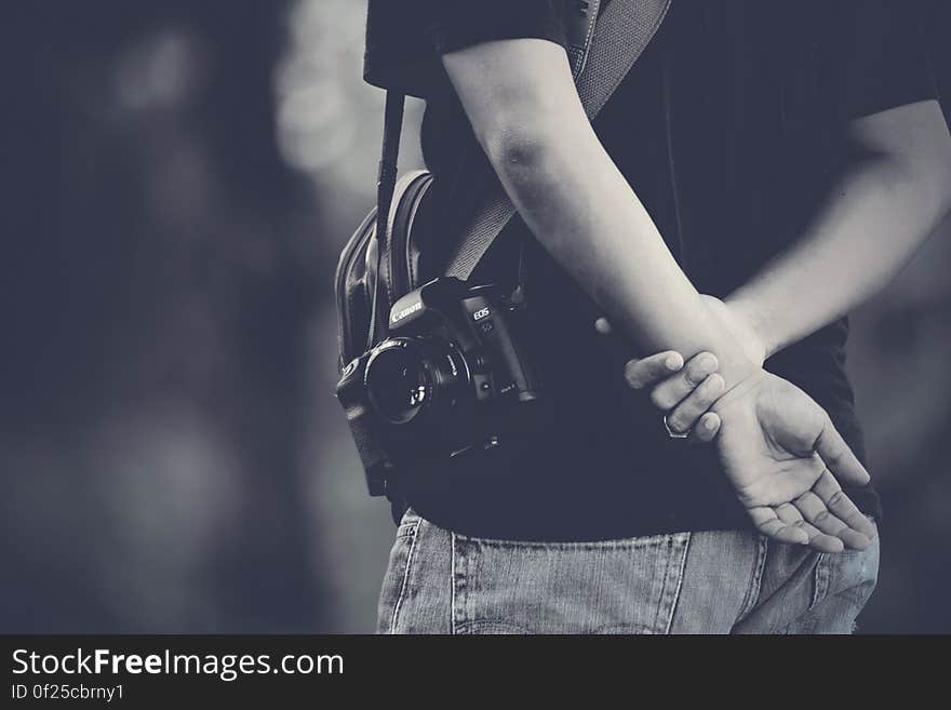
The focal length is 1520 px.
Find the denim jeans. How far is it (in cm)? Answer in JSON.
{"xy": [619, 583], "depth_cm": 107.6}
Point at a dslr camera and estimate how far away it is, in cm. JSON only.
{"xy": [443, 376], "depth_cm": 111.3}
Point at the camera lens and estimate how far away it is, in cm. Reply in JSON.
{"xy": [412, 377], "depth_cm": 112.3}
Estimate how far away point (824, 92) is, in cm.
115.4
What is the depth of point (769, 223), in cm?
115.5
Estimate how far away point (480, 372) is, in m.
1.113
